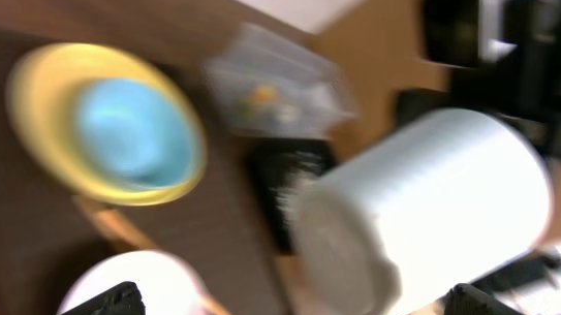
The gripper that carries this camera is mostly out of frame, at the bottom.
[request] What lateral offset separates the bowl at (133, 130) from the gripper's fingertips? Use millimetres. Use a full sentence.
[reply] Centering the tool tip on the bowl at (133, 130) calls for a sideways translation of 172 mm left.
[request] Still short of the bowl at (133, 130) after the jaws advance 100 mm straight ahead? (yes/no)
[reply] Yes.
